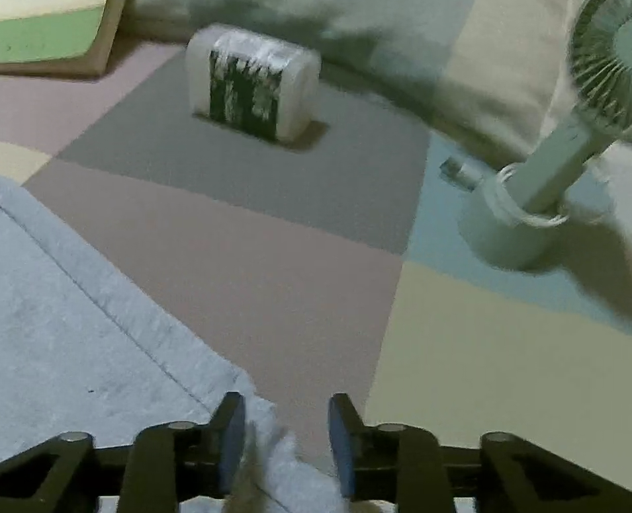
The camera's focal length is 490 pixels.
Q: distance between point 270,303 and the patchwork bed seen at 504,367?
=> distance from point 270,303 to the patchwork bed seen at 504,367 is roughly 12.7 centimetres
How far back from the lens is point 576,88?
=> The camera is separated from point 576,88 by 23.9 centimetres.
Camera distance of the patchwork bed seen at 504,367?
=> The patchwork bed seen at 504,367 is at a depth of 24.3 centimetres.
